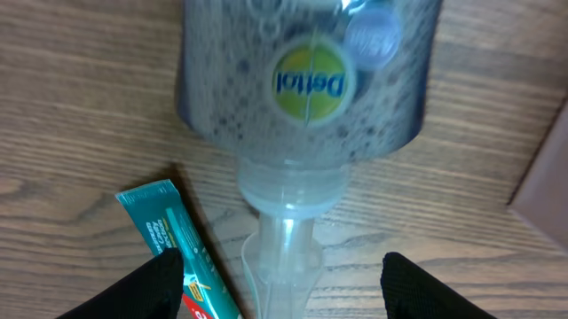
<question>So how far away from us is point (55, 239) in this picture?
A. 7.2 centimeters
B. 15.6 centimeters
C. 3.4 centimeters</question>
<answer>B</answer>
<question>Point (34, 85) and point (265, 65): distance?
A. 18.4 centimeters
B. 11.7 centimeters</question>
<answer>B</answer>
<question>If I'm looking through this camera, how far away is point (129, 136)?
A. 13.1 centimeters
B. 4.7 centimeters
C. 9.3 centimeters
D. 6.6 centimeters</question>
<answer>A</answer>
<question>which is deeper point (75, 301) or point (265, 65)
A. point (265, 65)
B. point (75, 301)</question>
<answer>B</answer>
